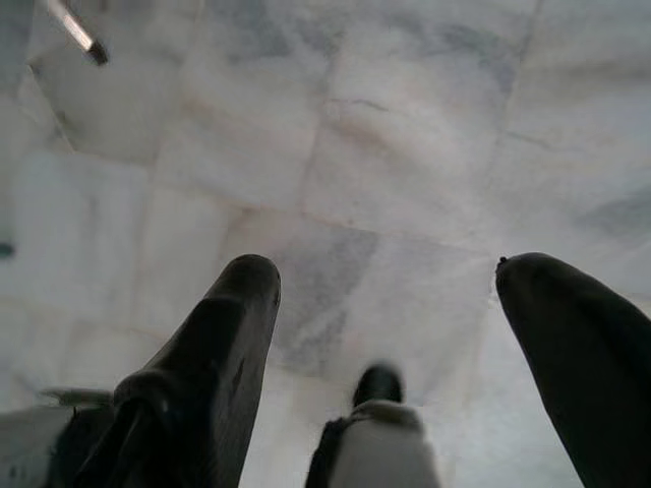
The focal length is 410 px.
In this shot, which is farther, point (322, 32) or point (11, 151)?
point (11, 151)

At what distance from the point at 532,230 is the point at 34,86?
0.960 metres

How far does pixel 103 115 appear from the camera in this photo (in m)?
0.768

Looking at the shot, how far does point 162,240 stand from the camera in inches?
27.85

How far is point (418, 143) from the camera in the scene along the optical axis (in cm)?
65.4

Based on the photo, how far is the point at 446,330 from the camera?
62.3cm

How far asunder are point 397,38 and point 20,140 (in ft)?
2.448

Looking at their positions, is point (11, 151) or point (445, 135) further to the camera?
point (11, 151)

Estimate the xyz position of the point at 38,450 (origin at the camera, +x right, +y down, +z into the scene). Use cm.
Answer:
(-17.7, 12.8, 25.3)

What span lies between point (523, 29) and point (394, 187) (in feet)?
1.065

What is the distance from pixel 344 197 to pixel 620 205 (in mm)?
416

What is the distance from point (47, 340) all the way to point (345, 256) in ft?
1.828

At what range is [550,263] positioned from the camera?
3.45 inches

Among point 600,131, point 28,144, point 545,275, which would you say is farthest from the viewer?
point 28,144

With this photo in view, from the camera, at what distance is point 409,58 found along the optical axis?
26.28 inches

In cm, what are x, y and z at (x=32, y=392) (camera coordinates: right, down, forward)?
(-52.3, 26.6, 72.8)

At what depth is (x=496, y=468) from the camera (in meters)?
0.600

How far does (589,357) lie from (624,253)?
2.173ft

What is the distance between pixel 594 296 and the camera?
7.4cm

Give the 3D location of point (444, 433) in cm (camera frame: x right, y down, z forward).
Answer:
(17.8, 28.5, 61.3)

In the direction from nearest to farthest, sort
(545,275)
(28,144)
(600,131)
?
1. (545,275)
2. (600,131)
3. (28,144)

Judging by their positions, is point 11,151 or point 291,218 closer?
point 291,218

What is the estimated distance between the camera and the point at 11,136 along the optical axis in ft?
2.658
